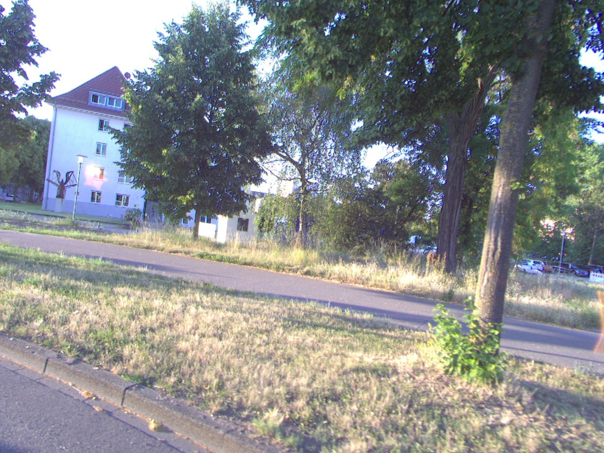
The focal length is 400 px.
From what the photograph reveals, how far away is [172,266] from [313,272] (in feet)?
13.6

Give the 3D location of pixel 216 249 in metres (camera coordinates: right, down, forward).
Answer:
(-3.38, 0.88, 15.71)

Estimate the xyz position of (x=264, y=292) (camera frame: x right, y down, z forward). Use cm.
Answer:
(-82, 141, 875)

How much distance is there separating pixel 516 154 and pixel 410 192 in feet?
57.6

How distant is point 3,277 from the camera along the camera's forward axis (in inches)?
265

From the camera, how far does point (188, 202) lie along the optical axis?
48.6 feet

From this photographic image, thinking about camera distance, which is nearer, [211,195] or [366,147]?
[366,147]

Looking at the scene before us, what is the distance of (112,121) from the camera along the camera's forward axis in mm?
46357

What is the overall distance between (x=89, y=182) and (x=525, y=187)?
4959cm

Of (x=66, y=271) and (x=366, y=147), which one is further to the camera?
(x=66, y=271)

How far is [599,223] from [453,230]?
71265mm

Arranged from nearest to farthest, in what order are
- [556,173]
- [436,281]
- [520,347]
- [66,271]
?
[520,347]
[66,271]
[556,173]
[436,281]

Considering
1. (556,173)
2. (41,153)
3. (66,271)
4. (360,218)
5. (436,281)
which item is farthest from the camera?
(41,153)

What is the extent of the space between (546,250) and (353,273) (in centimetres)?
5227

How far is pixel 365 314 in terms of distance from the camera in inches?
297

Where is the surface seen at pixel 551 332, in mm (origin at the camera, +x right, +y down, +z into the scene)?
(5054, 2072, 8235)

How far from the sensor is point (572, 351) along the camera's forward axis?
22.6ft

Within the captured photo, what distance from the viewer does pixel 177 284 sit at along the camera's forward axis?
8.51 meters

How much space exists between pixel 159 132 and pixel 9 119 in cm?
691

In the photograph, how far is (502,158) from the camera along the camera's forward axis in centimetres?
436

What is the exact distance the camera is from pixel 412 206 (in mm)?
22766

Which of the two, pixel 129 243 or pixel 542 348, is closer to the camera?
pixel 542 348

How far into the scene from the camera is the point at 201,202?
50.3 ft
